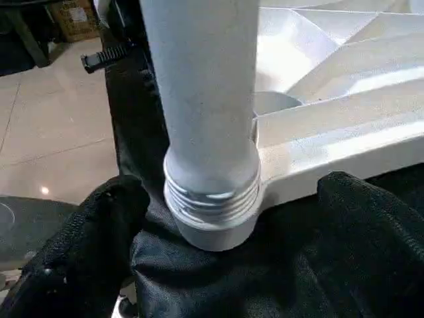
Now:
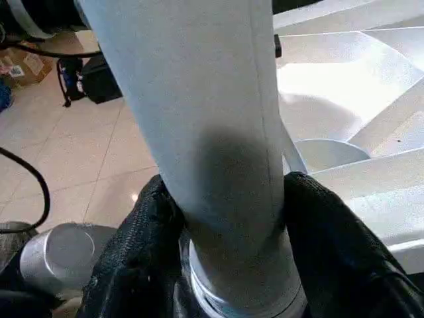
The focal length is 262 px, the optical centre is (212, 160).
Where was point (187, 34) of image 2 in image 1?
out of view
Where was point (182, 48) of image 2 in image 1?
out of view
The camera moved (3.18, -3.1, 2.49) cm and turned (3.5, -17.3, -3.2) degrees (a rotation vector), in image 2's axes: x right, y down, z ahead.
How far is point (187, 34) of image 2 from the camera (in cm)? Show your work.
Same point in image 1: out of view, so can't triangulate
Depth ≈ 5.3 cm
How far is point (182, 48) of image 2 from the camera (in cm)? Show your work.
Same point in image 1: out of view, so can't triangulate
Depth ≈ 5.5 cm
